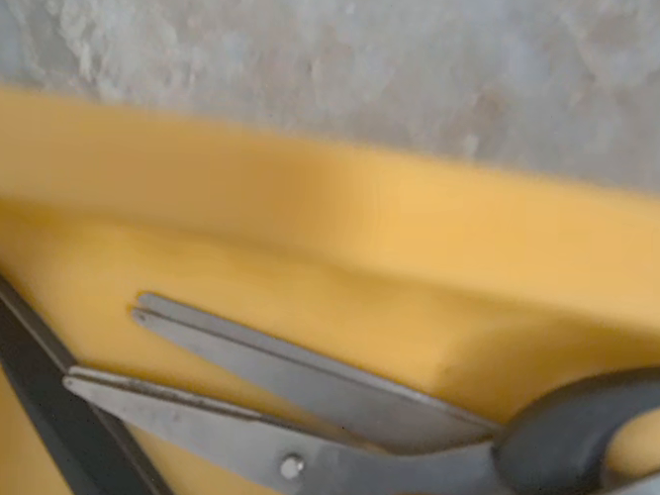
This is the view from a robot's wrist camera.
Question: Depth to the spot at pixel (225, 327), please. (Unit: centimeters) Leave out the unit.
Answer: 9.6

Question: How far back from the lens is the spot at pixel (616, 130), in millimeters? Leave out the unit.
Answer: 92

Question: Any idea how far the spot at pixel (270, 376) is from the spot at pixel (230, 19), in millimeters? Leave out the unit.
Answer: 48

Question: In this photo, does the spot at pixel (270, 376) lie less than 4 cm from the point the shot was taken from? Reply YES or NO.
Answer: NO

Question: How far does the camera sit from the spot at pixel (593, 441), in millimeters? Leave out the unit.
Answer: 85

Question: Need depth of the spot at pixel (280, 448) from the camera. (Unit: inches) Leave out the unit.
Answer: 3.7

